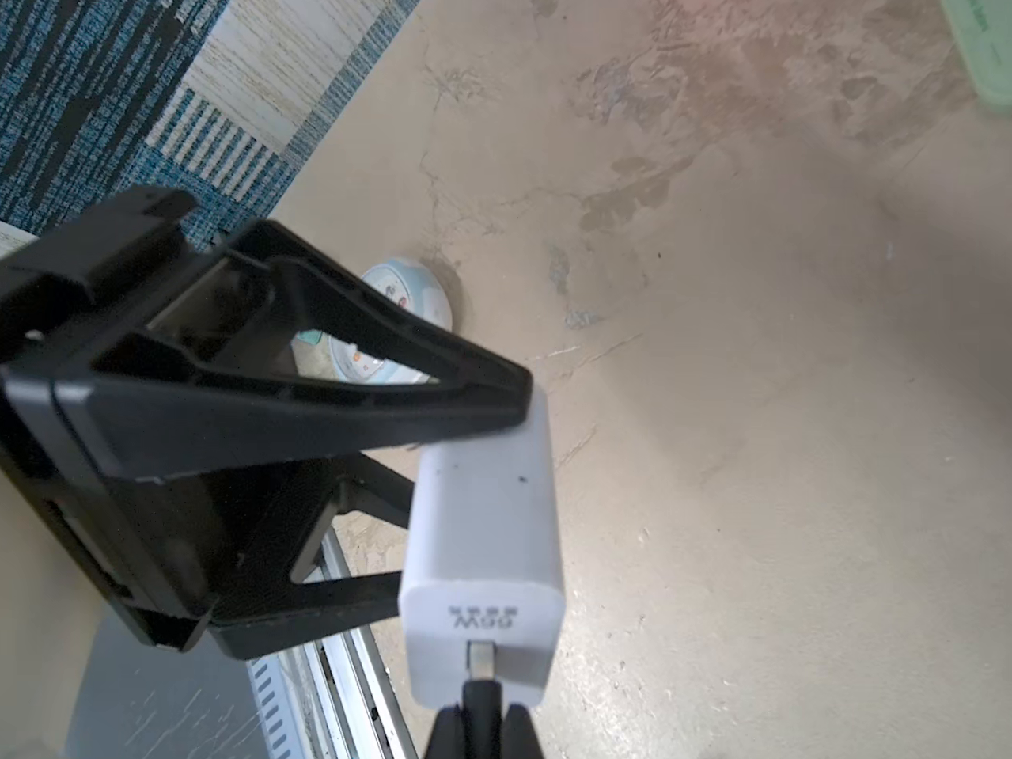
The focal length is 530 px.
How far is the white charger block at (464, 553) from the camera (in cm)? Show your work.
Real size: about 2.7 cm
Edge pixels: (406, 559), (559, 544)
Size in the image = sqrt((559 - 406)^2 + (559 - 544)^2) = 154 px
Distance = focal length * real size / size in the image = 530 * 2.7 / 154 = 9.3 cm
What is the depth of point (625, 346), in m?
0.33
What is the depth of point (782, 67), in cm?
30.4
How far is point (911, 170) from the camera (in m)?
0.26
